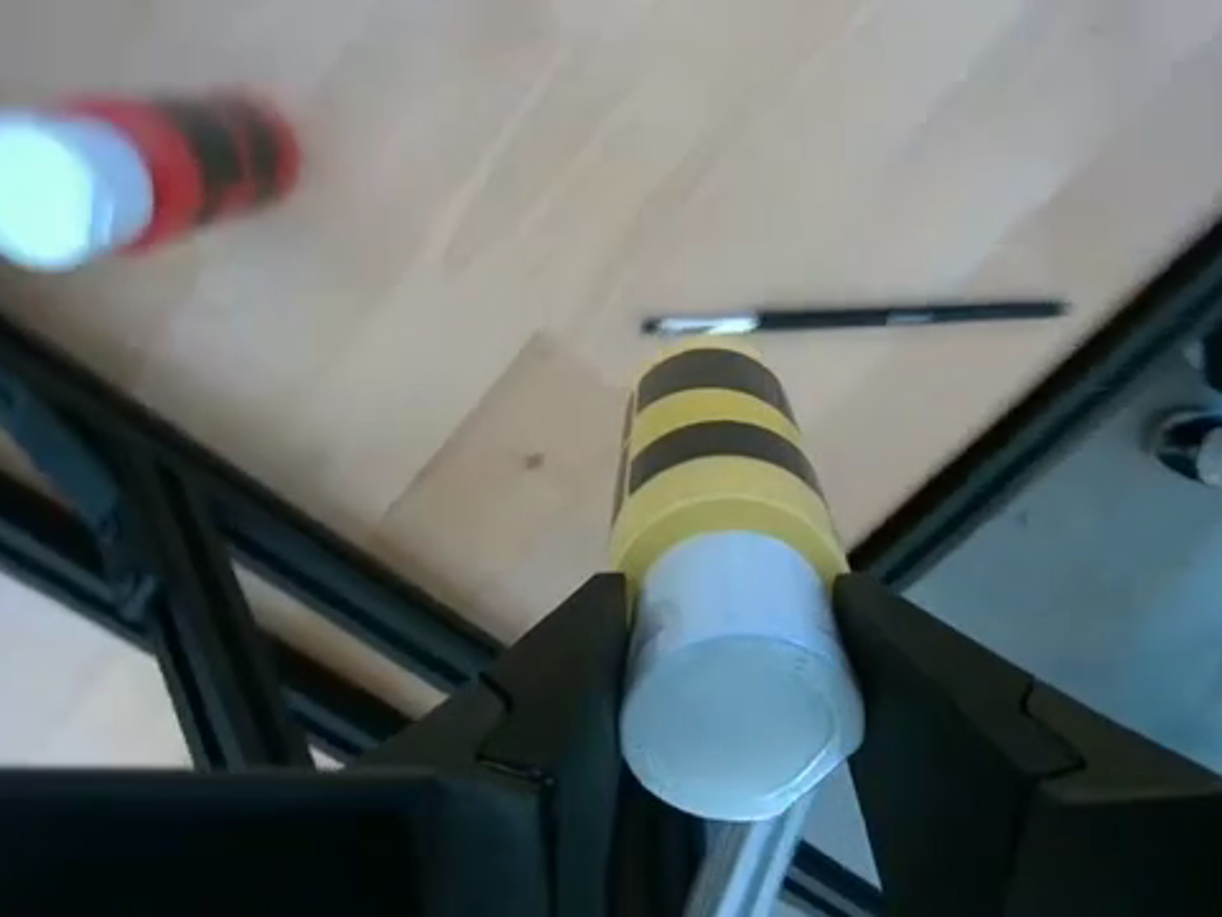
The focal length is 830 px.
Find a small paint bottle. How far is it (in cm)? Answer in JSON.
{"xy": [100, 174], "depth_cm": 16.3}
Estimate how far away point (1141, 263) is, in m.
0.27
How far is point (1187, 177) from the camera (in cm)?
25.9
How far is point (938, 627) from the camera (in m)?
0.09
